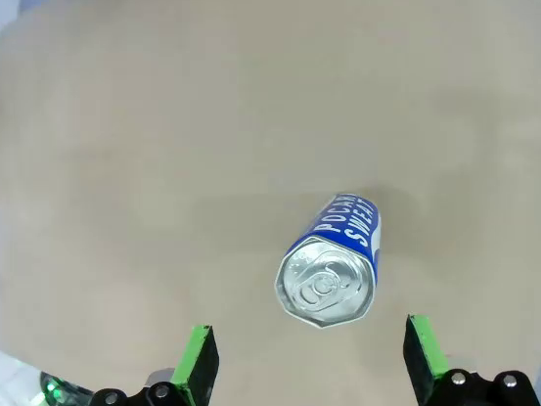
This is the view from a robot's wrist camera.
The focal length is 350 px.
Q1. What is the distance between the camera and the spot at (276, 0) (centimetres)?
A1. 28.4 centimetres

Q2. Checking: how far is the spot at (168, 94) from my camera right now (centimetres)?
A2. 32.9 centimetres

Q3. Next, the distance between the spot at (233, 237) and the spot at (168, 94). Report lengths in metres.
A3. 0.155 metres

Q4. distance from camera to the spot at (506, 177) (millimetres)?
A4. 252 millimetres

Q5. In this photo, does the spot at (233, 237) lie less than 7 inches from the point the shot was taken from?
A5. no

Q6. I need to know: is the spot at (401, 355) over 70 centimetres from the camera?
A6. no

